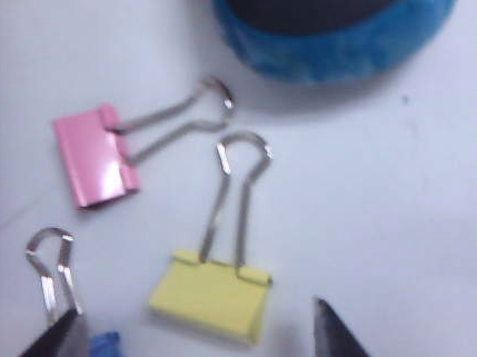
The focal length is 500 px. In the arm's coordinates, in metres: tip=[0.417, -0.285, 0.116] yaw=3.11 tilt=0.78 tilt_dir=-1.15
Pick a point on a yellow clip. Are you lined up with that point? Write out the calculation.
Yellow clip: at (217, 296)
Going straight down, the gripper lands at: (250, 298)
Offset right in the image ≈ -0.009 m
Offset up in the image ≈ 0.000 m
Image right, in the arm's axes = (cos(yaw), sin(yaw)) = (cos(3.11), sin(3.11)) = (-1.000, 0.032)
Image up, in the arm's axes = (-sin(yaw), cos(yaw)) = (-0.032, -1.000)
Move = offset right · image right + offset up · image up = -0.009 · (-1.000, 0.032) + 0.000 · (-0.032, -1.000) = (0.009, 0.000) m
New position = tip + move = (0.417, -0.285) + (0.009, 0.000) = (0.426, -0.285) m
Length of the move = √(0.009² + 0.000²) = 0.009 m
Lined up (within 0.02 m)? 0.009 < 0.02, so yes
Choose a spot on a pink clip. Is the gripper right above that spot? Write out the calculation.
Pink clip: at (100, 174)
Going straight down, the gripper lands at: (250, 298)
Offset right in the image ≈ -0.043 m
Offset up in the image ≈ 0.029 m
Image right, in the arm's axes = (cos(yaw), sin(yaw)) = (cos(3.11), sin(3.11)) = (-1.000, 0.032)
Image up, in the arm's axes = (-sin(yaw), cos(yaw)) = (-0.032, -1.000)
Move = offset right · image right + offset up · image up = -0.043 · (-1.000, 0.032) + 0.029 · (-0.032, -1.000) = (0.042, -0.030) m
New position = tip + move = (0.417, -0.285) + (0.042, -0.030) = (0.459, -0.315) m
Length of the move = √(0.042² + (-0.030)²) = 0.052 m
Lined up (within 0.02 m)? 0.052 ≥ 0.02, so no
